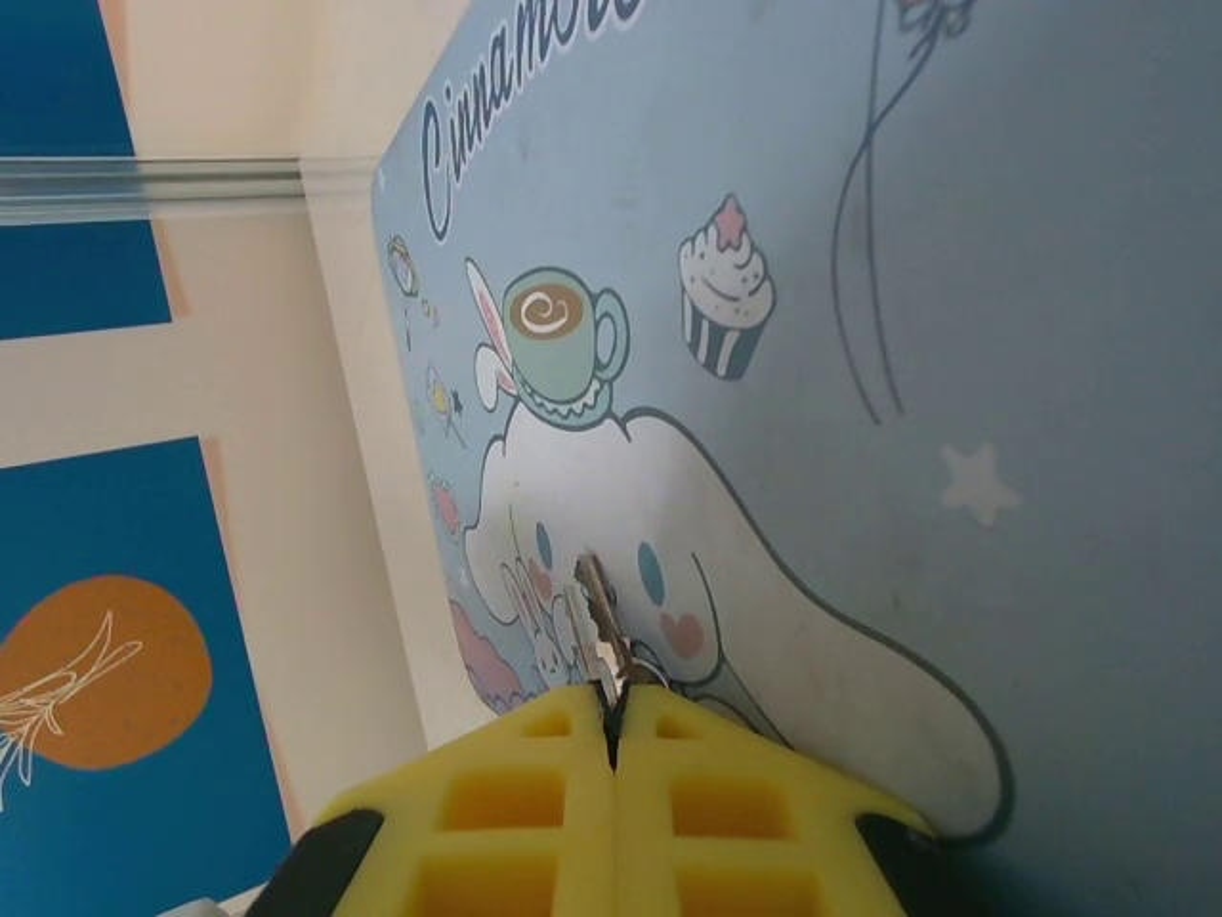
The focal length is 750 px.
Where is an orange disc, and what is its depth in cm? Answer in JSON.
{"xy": [125, 711], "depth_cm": 64.4}
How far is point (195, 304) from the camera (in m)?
0.70
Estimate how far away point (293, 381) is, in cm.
73.2
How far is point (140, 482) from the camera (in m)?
0.67
